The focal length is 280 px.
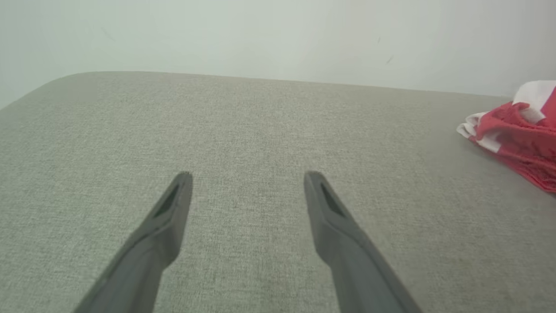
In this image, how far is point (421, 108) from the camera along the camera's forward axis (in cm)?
38.0

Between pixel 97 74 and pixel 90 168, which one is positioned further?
pixel 97 74

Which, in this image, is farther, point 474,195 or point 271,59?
point 271,59

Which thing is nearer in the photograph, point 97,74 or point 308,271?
point 308,271

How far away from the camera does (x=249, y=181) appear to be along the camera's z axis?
22.6 cm

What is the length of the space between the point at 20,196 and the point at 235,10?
0.50 m

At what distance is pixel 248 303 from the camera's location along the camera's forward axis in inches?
6.12

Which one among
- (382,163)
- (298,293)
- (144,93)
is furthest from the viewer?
(144,93)

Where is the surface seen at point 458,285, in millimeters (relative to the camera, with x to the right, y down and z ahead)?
(113, 81, 180)

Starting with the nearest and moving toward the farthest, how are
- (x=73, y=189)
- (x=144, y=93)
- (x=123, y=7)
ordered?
(x=73, y=189), (x=144, y=93), (x=123, y=7)

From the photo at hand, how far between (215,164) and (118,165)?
0.09 metres

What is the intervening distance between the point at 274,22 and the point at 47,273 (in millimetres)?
557

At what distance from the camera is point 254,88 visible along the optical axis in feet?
1.25

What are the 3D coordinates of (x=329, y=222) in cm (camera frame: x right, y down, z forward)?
(1.6, 2.1, 8.7)

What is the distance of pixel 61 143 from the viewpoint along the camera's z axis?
0.25 m

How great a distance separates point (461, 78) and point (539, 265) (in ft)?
1.81

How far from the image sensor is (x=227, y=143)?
0.866 ft

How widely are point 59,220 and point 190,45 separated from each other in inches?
19.41

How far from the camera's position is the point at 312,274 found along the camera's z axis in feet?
0.57

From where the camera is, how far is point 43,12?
0.52 m

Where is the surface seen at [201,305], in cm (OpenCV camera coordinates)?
(-4.4, 8.6, 15.1)

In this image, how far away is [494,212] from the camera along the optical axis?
9.07 inches

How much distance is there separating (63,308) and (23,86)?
72.1 cm
